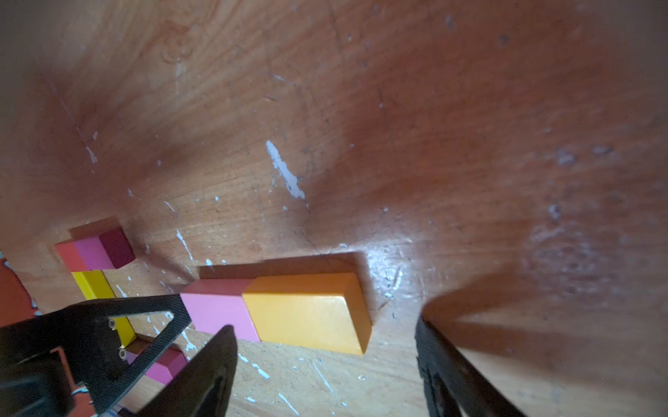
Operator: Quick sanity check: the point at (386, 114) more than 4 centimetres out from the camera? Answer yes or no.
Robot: yes
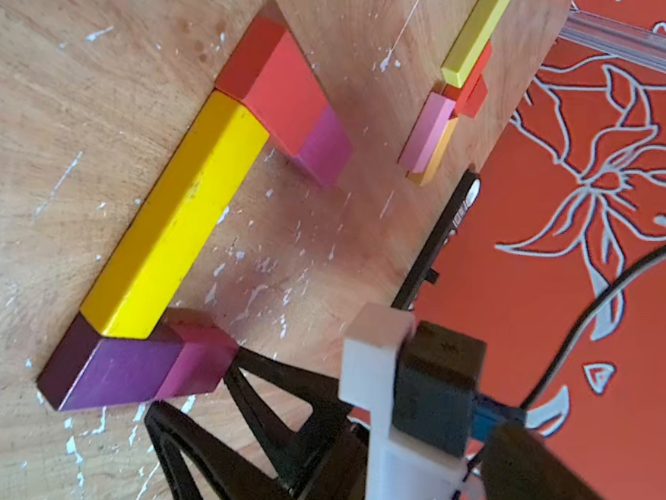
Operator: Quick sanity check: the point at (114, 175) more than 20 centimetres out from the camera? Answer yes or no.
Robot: no
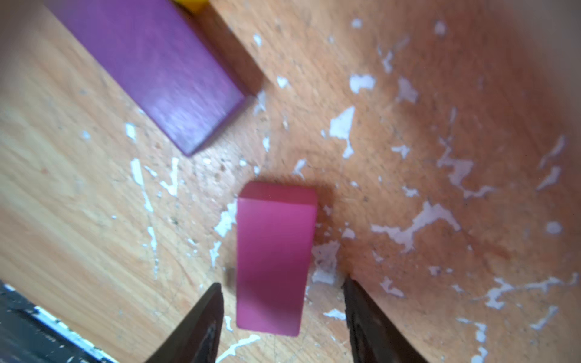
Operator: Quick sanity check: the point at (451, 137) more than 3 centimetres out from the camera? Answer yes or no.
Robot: yes
